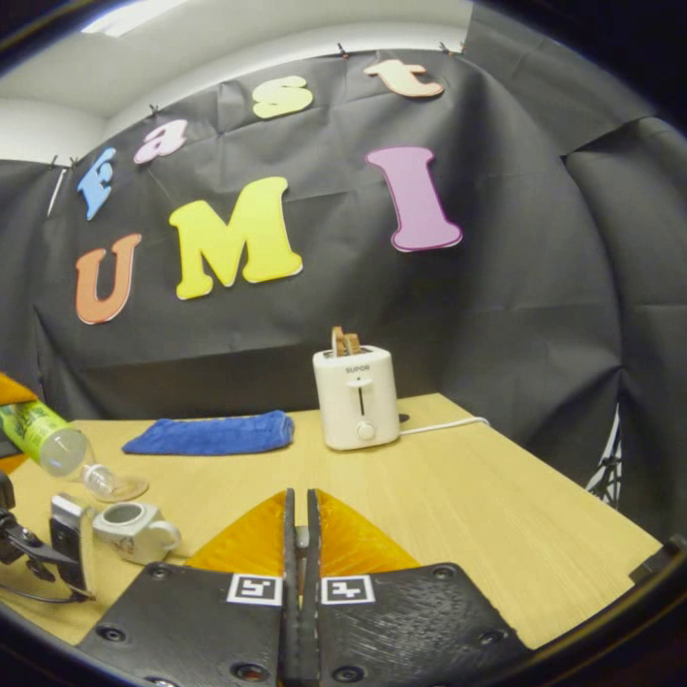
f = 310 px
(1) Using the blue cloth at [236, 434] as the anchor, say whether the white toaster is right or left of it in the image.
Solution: right
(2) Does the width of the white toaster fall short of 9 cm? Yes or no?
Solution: no
